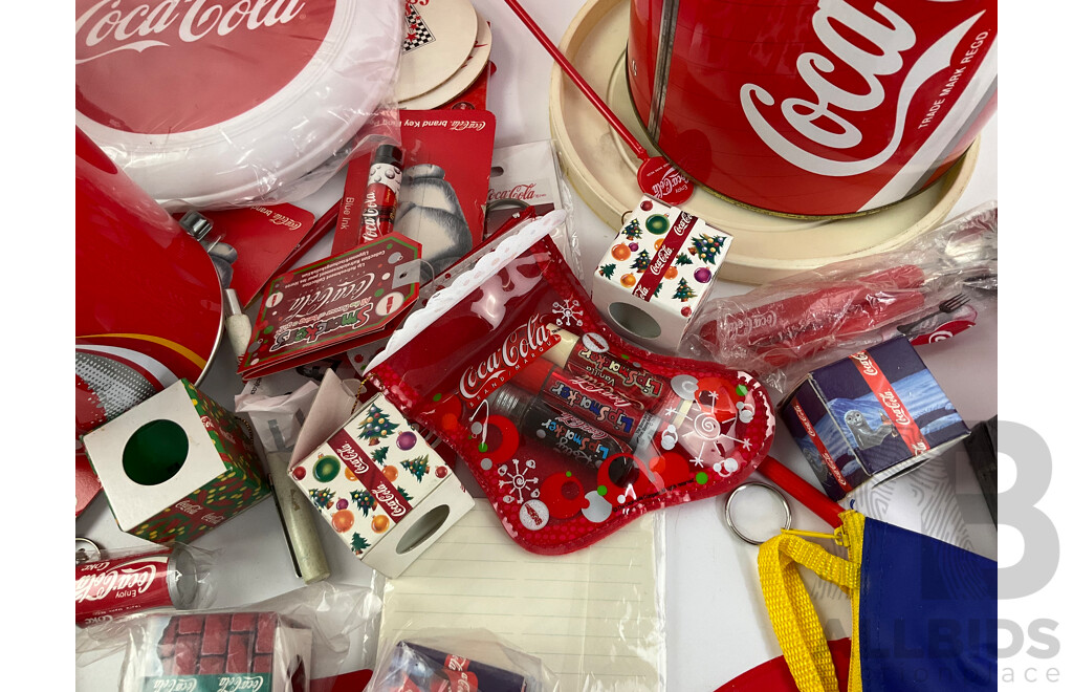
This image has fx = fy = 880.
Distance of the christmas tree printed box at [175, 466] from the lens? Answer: About 36.6 cm.
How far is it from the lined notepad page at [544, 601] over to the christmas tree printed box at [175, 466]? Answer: About 16.5 cm.
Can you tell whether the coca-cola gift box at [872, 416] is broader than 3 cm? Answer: Yep.
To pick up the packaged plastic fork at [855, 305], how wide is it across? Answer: About 4.0 cm.
